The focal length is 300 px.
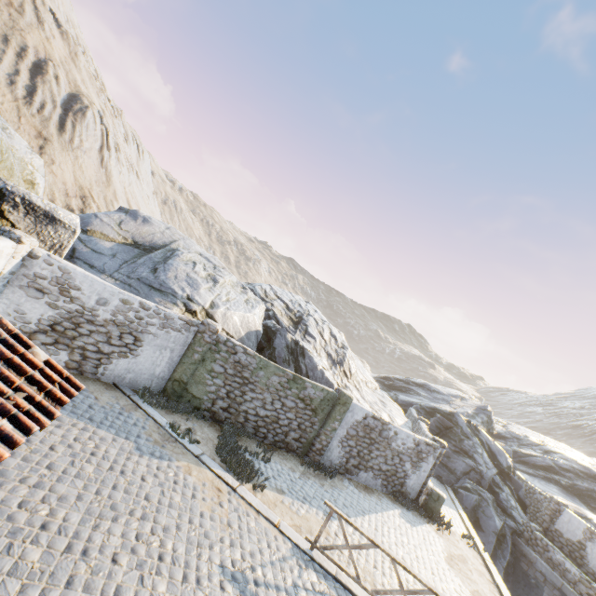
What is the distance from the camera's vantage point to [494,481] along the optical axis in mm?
20250

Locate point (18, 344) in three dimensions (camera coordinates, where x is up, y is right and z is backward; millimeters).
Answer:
(-469, -2845, -3029)

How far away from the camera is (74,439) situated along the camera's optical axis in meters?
6.90

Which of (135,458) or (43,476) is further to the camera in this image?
(135,458)

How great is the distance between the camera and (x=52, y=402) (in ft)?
9.66

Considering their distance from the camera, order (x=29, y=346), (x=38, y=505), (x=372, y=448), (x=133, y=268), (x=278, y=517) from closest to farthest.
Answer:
1. (x=29, y=346)
2. (x=38, y=505)
3. (x=278, y=517)
4. (x=133, y=268)
5. (x=372, y=448)

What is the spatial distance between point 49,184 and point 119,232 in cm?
1624

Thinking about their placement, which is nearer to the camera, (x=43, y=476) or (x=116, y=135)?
(x=43, y=476)

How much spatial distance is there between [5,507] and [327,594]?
257 inches

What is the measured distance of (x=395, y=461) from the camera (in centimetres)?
1362

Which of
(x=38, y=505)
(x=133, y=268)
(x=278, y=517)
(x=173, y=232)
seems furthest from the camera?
(x=173, y=232)

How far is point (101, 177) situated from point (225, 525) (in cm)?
3482

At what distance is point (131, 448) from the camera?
762cm

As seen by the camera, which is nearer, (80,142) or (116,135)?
(80,142)

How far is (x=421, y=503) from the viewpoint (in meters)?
14.0

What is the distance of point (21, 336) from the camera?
316cm

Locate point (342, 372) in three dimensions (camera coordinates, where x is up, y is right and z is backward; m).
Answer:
(-5.07, 3.03, -20.42)

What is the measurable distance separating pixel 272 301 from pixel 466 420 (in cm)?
1800

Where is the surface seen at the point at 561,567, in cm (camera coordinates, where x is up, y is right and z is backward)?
(-1433, 1398, -1584)

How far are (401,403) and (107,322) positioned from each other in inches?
994

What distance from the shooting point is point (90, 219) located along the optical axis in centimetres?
1303

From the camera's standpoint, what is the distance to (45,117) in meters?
26.4

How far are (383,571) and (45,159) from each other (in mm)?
33963
